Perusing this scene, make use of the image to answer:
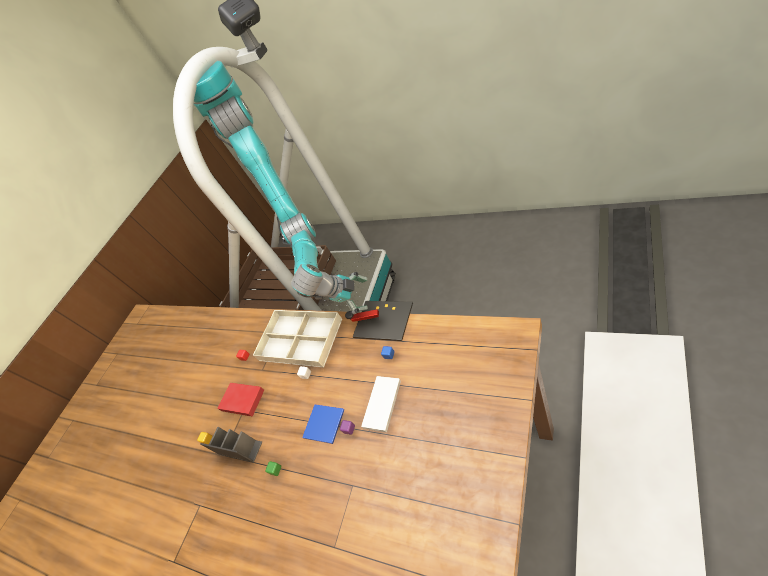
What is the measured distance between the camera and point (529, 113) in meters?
2.044

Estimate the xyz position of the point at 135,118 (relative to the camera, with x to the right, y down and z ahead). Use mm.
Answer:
(-1238, -845, 2244)

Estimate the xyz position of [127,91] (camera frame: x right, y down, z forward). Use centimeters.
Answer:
(-125.6, -96.3, 220.6)

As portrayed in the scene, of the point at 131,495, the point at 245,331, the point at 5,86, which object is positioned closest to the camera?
the point at 131,495

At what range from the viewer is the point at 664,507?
1454 mm

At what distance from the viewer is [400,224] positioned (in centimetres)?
282.6

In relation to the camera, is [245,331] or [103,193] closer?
[245,331]

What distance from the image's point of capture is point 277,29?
204.9 cm

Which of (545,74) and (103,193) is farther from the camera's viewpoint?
(103,193)

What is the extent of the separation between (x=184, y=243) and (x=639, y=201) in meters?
2.408

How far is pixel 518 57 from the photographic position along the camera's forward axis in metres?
1.858

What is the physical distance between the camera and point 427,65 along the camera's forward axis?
199.2cm

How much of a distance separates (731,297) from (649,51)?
40.23 inches

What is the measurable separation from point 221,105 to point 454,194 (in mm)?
1434

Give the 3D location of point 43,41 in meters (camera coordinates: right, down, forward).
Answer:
(-1.420, -1.028, 1.878)

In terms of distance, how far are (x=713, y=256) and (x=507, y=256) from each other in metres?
0.882

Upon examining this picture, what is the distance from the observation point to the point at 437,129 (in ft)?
7.371

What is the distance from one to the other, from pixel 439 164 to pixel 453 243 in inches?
17.50

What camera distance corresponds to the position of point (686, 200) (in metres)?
2.173

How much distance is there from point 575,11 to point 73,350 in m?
2.468

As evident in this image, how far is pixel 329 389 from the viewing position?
4.376 ft

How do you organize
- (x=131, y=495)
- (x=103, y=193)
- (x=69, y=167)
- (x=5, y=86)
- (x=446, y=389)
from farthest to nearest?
(x=103, y=193), (x=69, y=167), (x=5, y=86), (x=131, y=495), (x=446, y=389)
